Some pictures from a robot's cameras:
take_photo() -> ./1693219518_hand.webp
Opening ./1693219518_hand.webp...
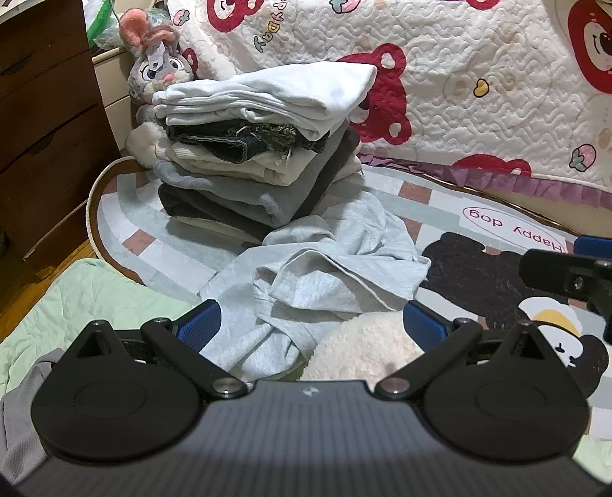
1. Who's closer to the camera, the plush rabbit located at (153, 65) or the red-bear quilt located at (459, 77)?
The red-bear quilt
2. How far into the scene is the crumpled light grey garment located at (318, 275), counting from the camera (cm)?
Around 28.4 cm
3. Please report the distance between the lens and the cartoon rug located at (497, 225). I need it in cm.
Around 50.3 cm
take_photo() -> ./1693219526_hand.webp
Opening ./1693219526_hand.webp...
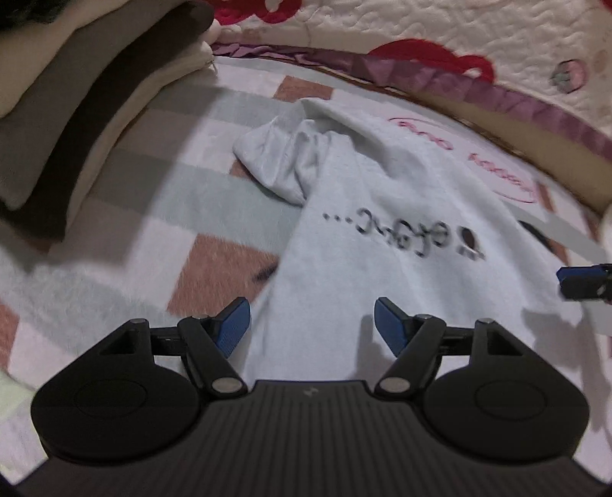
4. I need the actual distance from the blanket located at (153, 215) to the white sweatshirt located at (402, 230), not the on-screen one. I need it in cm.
Around 20.3 cm
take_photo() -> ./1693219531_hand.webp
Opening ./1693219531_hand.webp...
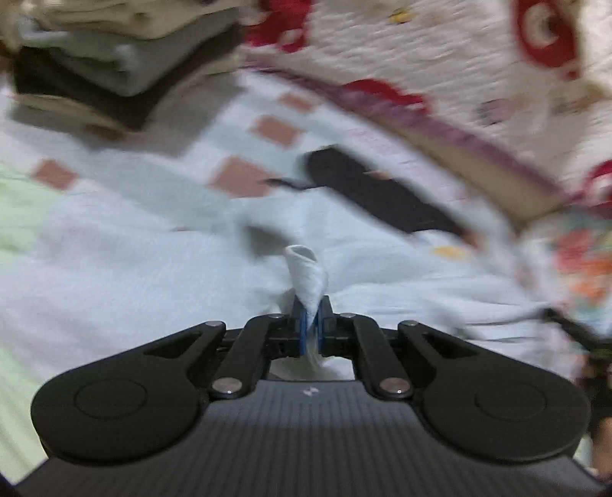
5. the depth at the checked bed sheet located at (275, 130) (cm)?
Around 42.7 cm
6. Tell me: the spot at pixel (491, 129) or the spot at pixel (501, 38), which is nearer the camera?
The spot at pixel (501, 38)
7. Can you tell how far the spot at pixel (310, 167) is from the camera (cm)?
Around 40.6 cm
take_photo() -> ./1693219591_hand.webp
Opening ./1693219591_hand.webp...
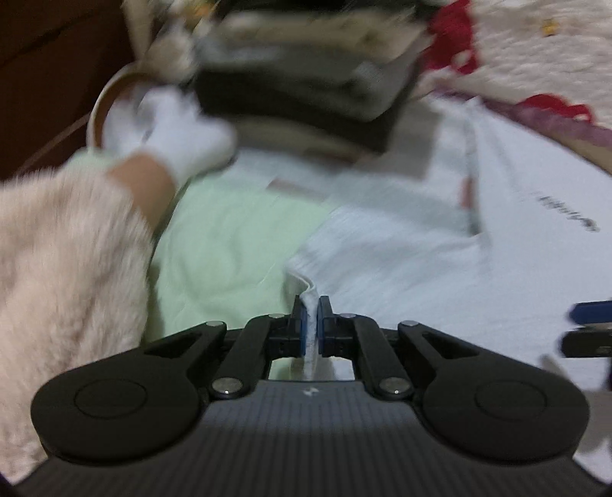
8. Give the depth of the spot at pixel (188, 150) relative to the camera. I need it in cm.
Around 27.5 cm
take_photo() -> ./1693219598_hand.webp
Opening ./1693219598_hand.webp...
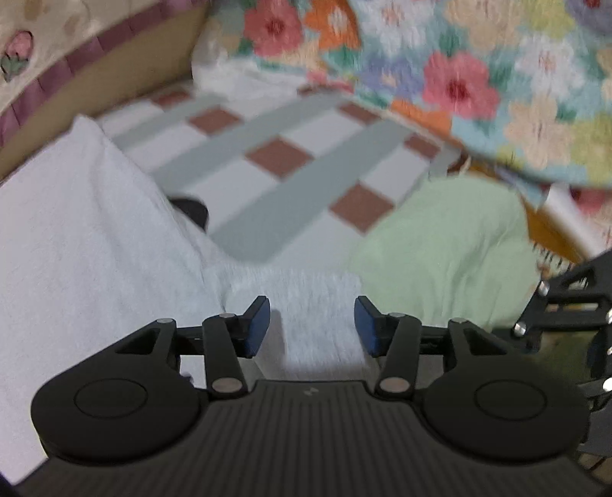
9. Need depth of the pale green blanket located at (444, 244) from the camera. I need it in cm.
Around 25.9 cm
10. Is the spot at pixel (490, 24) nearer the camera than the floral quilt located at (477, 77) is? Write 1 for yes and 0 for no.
1
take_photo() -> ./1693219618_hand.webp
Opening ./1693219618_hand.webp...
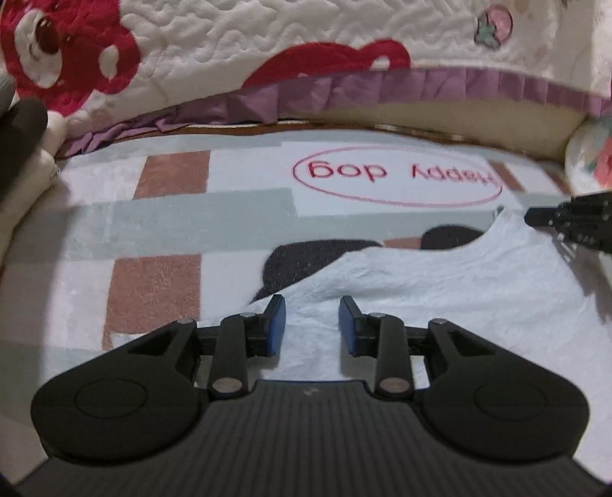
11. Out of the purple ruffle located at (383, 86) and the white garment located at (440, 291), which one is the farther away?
The purple ruffle
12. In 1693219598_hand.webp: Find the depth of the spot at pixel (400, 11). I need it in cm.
Around 39.2 cm
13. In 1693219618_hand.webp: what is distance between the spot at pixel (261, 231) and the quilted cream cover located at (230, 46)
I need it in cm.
Around 19.3 cm
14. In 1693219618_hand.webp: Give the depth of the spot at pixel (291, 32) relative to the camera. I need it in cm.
Around 23.3 cm
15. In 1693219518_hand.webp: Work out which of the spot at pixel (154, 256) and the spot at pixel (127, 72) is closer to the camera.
The spot at pixel (154, 256)
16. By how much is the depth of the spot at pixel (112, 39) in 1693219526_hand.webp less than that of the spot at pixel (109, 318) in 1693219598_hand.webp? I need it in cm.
5.6 cm
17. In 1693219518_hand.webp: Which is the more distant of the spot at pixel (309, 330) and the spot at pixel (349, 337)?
The spot at pixel (309, 330)
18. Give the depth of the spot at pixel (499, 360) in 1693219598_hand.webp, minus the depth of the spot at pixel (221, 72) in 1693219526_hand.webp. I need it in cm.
-26.6 cm
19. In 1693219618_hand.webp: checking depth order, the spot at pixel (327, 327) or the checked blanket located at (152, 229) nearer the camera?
The spot at pixel (327, 327)
